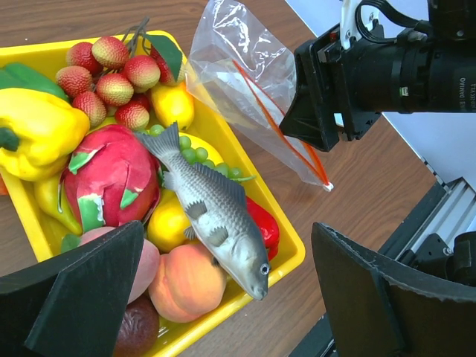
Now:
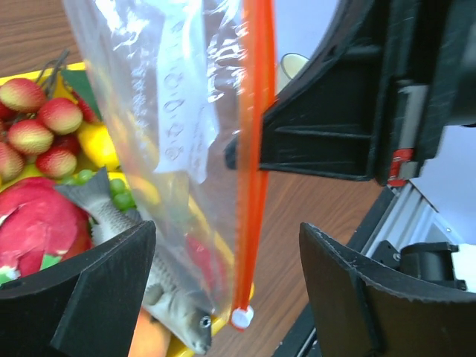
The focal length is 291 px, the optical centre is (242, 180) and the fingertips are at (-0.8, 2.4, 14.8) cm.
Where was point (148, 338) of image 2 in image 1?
[209, 278]
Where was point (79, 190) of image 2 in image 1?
[154, 139]
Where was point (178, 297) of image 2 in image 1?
[242, 242]
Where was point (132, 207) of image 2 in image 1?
[197, 162]
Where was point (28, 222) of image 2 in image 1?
[113, 159]
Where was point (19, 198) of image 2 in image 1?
[106, 138]
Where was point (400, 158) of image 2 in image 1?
out of view
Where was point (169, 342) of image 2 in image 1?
[225, 288]
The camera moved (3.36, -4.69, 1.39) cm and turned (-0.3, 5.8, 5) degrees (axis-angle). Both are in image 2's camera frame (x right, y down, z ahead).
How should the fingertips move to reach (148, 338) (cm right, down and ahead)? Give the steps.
Match in image 1: (209, 278)
Lens distortion: small
With the camera's turn undone = (209, 278) rotated by (0.3, -5.8, -5) degrees = (188, 282)
Parallax in y = 282 - 338 = -56 px
Pixels from centre = 282 - 180 = 102 px
Depth = (focal length * move down - pixels from centre * move ahead) / parallax = (291 * (-4.69) - 102 * 1.39) / (-56) = (-1364.79 - 141.78) / (-56) = -1506.57 / (-56) = 26.9 cm
Right of the camera ~ -8.8 cm
Down from the camera ~ 14.8 cm
From the fingertips = (right, down, depth) - fingertips = (-8.8, 14.8, 26.9) - (-0.8, 2.4, 14.8) = (-8.0, 12.4, 12.1) cm
Between the fingers? no
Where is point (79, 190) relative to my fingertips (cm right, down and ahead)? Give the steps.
Match in image 1: (154, 139)
Lens distortion: small
With the camera's turn undone = (154, 139) rotated by (0.3, -5.8, -5) degrees = (117, 145)
Parallax in y = 145 - 190 = -45 px
Pixels from centre = 145 - 180 = -35 px
Depth = (focal length * move down - pixels from centre * move ahead) / parallax = (291 * (-4.69) - (-35) * 1.39) / (-45) = (-1364.79 - (-48.65)) / (-45) = -1316.14 / (-45) = 29.2 cm
Right of the camera ~ -16.6 cm
Down from the camera ~ 0.9 cm
From the fingertips = (right, down, depth) - fingertips = (-16.6, 0.9, 29.2) - (-0.8, 2.4, 14.8) = (-15.8, -1.5, 14.4) cm
Between the fingers? no
